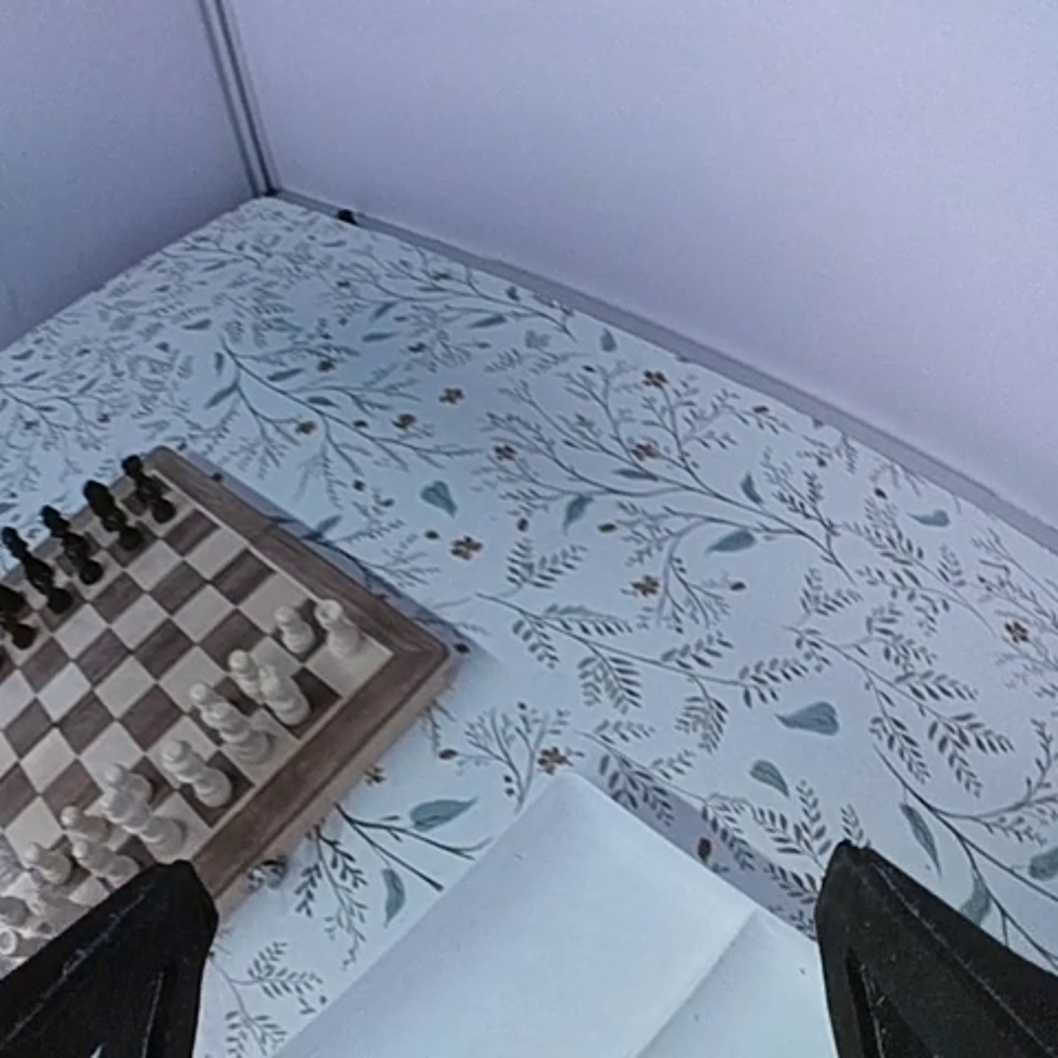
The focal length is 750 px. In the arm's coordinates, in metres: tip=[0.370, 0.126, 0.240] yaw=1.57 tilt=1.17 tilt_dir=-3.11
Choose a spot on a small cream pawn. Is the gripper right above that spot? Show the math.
Small cream pawn: at (342, 633)
Where the gripper would land: (557, 1018)
Error right in the picture ≈ -0.097 m
Error up in the picture ≈ 0.181 m
Picture right, in the arm's axes = (cos(yaw), sin(yaw)) = (cos(1.57), sin(1.57)) = (0.001, 1.000)
Picture up, in the arm's axes = (-sin(yaw), cos(yaw)) = (-1.000, 0.001)
Move = error right · picture right + error up · picture up = -0.097 · (0.001, 1.000) + 0.181 · (-1.000, 0.001) = (-0.181, -0.097) m
Goal = tip + move = (0.370, 0.126) + (-0.181, -0.097) = (0.189, 0.029) m
Distance to move = √((-0.181)² + (-0.097)²) = 0.205 m
Lined up (within 0.02 m)? 0.205 ≥ 0.02, so no
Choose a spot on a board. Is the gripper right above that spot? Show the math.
Board: at (91, 699)
Where the gripper would land: (557, 1018)
Error right in the picture ≈ -0.245 m
Error up in the picture ≈ 0.149 m
Picture right, in the arm's axes = (cos(yaw), sin(yaw)) = (cos(1.57), sin(1.57)) = (0.001, 1.000)
Picture up, in the arm's axes = (-sin(yaw), cos(yaw)) = (-1.000, 0.001)
Move = error right · picture right + error up · picture up = -0.245 · (0.001, 1.000) + 0.149 · (-1.000, 0.001) = (-0.149, -0.245) m
Goal = tip + move = (0.370, 0.126) + (-0.149, -0.245) = (0.221, -0.119) m
Distance to move = √((-0.149)² + (-0.245)²) = 0.287 m
Lined up (within 0.02 m)? 0.287 ≥ 0.02, so no
